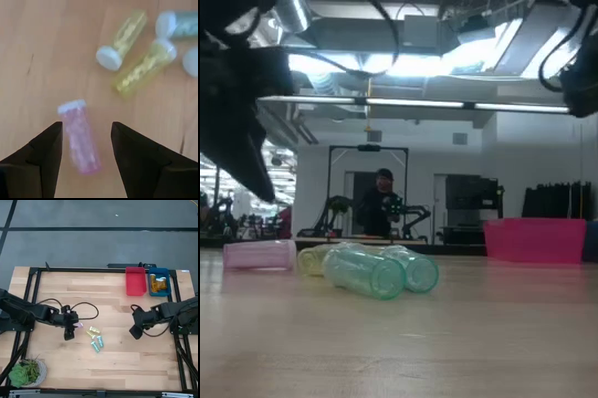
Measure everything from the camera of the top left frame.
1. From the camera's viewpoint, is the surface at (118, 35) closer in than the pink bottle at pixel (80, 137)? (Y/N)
N
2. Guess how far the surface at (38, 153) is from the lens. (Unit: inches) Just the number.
2.5
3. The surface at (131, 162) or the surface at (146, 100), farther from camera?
surface at (146, 100)
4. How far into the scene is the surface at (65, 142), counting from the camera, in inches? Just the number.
6.8
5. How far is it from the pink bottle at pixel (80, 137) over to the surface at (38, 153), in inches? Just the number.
3.9
